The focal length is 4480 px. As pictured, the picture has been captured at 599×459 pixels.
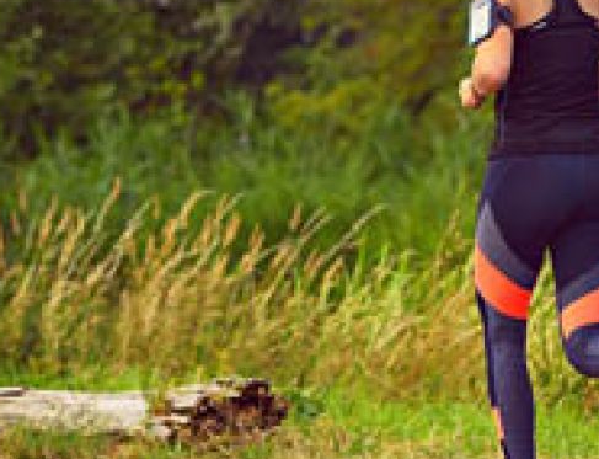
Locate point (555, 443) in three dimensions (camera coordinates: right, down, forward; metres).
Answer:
(0.98, 0.82, 17.10)

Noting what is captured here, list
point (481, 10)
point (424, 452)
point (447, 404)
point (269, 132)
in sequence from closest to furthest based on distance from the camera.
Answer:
1. point (481, 10)
2. point (424, 452)
3. point (447, 404)
4. point (269, 132)

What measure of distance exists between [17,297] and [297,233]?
6.27 meters

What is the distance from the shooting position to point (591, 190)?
12857 millimetres

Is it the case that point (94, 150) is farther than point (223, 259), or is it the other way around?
point (94, 150)

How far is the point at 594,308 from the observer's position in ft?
42.4

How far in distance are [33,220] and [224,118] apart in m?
23.3

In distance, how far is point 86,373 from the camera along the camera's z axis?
22.4 metres

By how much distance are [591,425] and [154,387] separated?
106 inches

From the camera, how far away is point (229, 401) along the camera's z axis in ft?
56.1

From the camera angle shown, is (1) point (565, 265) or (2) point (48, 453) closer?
(1) point (565, 265)

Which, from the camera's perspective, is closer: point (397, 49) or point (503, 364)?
point (503, 364)

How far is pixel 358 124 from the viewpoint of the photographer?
47027 mm

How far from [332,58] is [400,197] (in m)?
26.4

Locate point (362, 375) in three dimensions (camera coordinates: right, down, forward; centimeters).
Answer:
(30, 69, 2128)

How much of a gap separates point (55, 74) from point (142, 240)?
645 inches

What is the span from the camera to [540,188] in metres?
12.8

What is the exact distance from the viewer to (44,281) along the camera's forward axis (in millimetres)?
25355

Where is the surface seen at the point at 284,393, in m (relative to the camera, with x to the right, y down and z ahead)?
(-0.06, 0.68, 18.67)

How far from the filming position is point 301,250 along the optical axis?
29895 millimetres

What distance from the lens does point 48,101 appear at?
1772 inches

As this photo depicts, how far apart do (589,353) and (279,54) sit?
58.5m

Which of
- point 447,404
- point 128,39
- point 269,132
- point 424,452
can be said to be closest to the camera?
point 424,452
